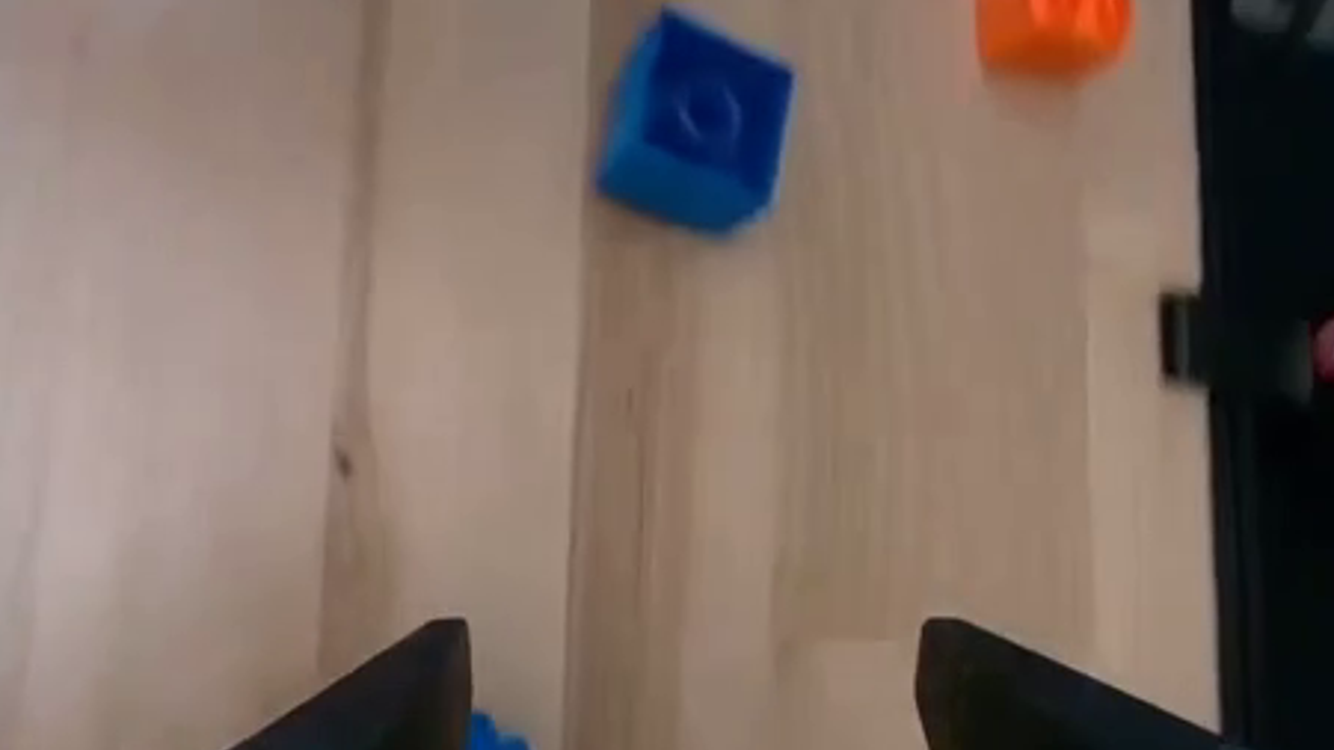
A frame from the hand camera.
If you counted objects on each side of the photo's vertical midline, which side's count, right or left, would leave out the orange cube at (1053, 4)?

Left

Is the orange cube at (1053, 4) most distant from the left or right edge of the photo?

Left

